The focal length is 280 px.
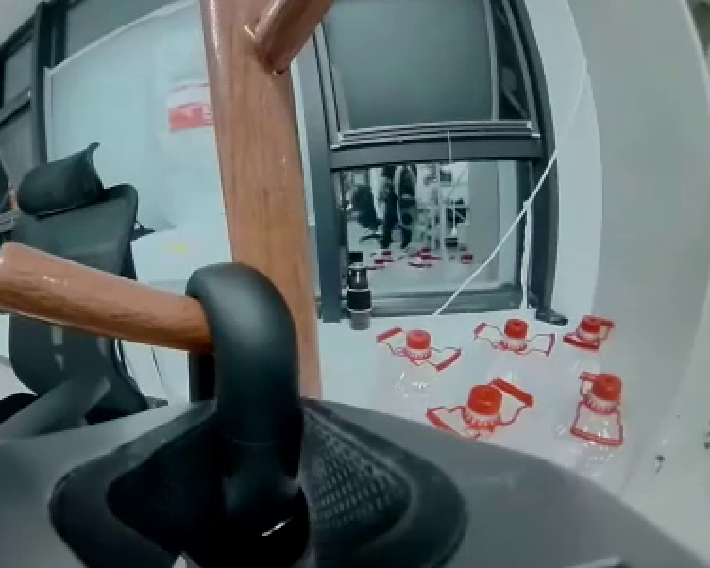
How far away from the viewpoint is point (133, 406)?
0.54m

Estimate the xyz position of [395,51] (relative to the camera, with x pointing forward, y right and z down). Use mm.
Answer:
(1086, 248, -1015)

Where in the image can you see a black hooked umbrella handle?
(246, 348)

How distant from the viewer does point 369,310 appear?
3.745ft

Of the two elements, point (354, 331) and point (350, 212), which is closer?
point (354, 331)

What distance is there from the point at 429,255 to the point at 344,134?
0.90 m

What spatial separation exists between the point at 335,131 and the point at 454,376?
3.033 ft

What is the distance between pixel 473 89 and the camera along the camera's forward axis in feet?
3.88

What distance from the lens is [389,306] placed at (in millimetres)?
1300

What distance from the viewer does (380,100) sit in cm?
118.2

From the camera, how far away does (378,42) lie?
41.75 inches

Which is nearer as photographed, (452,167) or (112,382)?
(112,382)

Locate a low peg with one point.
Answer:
(99, 300)

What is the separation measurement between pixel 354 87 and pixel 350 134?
0.32 metres

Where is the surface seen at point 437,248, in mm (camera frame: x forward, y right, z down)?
(1690, 476, -200)

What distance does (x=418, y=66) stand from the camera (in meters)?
1.12

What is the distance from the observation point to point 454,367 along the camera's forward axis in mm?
736

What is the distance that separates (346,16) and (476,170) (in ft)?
3.33
